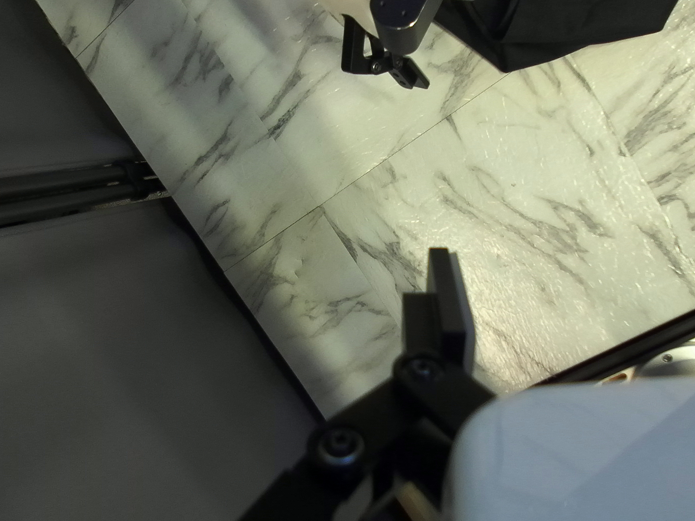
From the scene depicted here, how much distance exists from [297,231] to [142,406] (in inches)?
9.90

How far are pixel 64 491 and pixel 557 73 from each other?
564mm

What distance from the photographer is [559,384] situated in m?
0.57

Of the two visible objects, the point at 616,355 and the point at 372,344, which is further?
the point at 372,344

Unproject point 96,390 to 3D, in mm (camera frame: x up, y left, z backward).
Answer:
(-115, 220, -473)

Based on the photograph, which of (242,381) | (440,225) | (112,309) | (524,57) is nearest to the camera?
(524,57)

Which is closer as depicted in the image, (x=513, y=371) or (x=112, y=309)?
(x=112, y=309)

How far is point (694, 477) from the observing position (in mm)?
60

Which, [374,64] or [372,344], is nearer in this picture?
[374,64]

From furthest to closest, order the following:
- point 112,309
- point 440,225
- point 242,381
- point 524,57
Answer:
point 242,381
point 440,225
point 112,309
point 524,57

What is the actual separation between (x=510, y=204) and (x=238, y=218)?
32.0cm

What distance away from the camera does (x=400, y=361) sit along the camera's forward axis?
10.4 centimetres

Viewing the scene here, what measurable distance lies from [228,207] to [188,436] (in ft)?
0.88

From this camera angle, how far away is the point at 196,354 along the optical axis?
1.932 ft

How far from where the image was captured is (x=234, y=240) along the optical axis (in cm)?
65.5

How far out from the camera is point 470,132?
544 millimetres

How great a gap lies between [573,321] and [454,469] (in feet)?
1.78

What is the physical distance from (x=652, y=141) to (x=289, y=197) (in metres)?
0.39

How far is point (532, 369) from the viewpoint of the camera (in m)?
0.58

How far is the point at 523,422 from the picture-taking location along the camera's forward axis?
0.231 feet

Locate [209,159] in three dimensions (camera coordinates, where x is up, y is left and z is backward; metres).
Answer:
(0.120, 0.163, -0.639)

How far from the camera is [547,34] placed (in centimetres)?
46.0

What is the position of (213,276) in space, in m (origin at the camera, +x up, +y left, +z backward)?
(-0.020, 0.170, -0.677)
